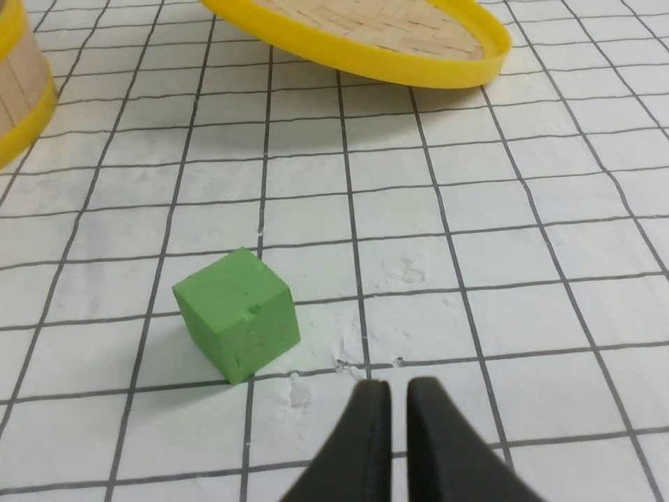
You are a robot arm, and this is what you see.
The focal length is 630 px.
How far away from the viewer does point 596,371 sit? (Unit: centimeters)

Roughly 23.7 cm.

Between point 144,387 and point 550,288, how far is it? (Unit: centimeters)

Roughly 17.2 cm.

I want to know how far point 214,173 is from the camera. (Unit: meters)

Roughly 0.347 m.

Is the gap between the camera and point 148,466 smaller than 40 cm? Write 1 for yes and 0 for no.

1

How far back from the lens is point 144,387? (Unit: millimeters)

Roughly 247 mm.

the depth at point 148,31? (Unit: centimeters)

Roughly 48.1 cm.

